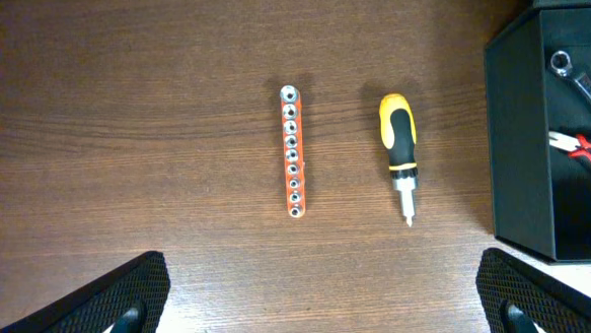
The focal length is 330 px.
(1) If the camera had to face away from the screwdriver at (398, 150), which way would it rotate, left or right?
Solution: Left
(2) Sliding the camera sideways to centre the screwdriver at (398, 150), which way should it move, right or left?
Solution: Right
